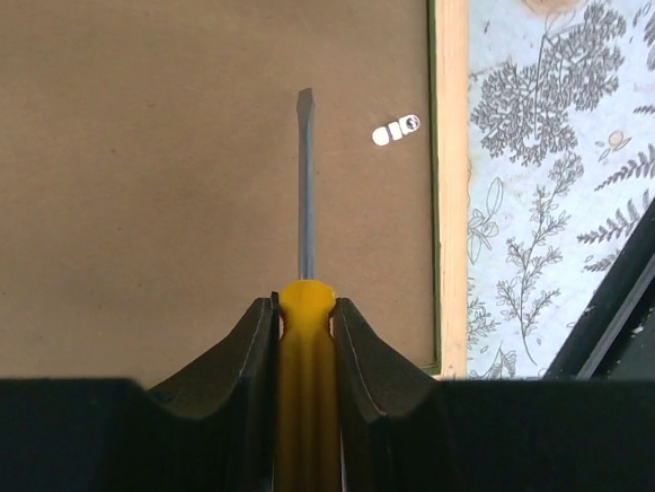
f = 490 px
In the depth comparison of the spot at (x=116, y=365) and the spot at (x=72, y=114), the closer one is the spot at (x=72, y=114).
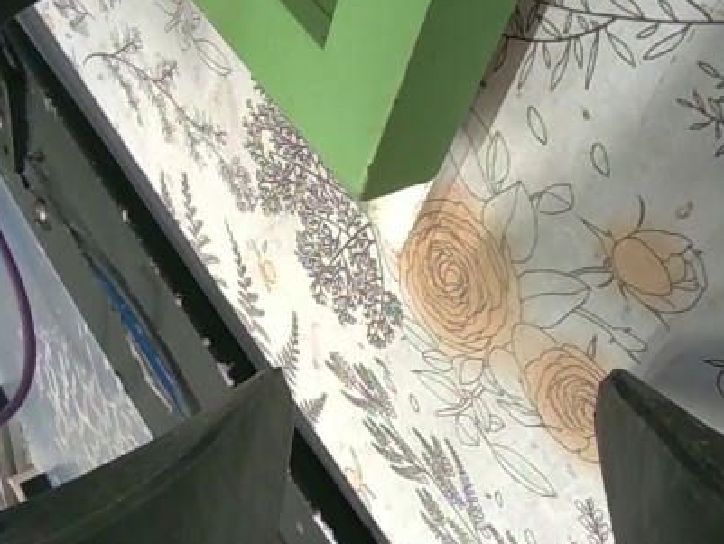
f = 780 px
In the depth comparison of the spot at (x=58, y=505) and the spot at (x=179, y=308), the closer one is the spot at (x=58, y=505).
